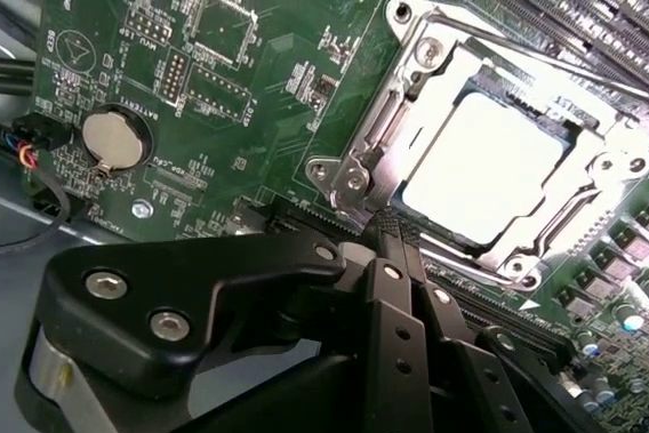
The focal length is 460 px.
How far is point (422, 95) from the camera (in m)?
0.138
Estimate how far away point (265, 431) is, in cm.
6.7
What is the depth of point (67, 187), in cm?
16.9
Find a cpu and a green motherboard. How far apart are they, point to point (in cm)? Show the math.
Cpu: at (502, 159), depth ~ 14.7 cm
Green motherboard: at (217, 93), depth ~ 14.7 cm
Offset in the image plane ~ 9.5 cm
Depth offset = 14.7 - 14.7 = 0.0 cm
Straight-line distance = sqrt(offset in the image plane**2 + depth offset**2) = sqrt(9.5**2 + 0.0**2) = 9.5 cm
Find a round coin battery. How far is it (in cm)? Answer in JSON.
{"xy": [114, 136], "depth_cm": 15.0}
